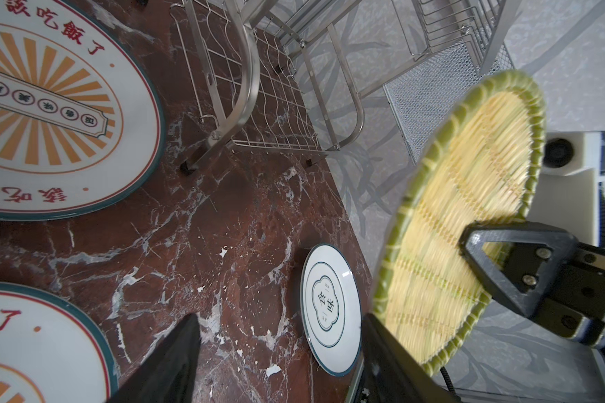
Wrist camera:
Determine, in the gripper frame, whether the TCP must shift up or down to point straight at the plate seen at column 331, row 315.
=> down
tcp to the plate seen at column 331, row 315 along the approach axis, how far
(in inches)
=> about 8.9 in
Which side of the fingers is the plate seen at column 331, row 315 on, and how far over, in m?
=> right 0.092 m
